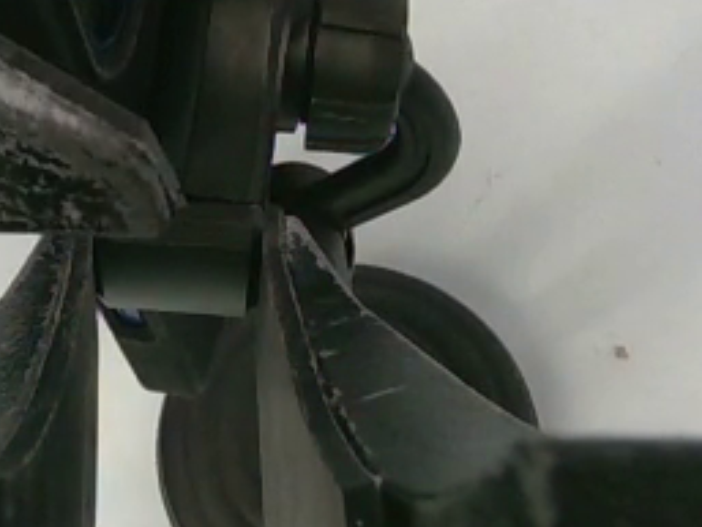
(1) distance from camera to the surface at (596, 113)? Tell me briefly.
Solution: The camera is 0.384m from the surface at (596, 113).
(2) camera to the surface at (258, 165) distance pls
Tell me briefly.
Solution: Somewhere near 0.147m.
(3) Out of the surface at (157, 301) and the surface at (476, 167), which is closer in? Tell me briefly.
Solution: It looks like the surface at (157, 301) is nearer.
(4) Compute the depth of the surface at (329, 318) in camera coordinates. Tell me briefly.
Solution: Depth: 0.106m.
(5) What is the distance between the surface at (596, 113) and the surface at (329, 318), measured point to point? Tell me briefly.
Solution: I get 0.297m.
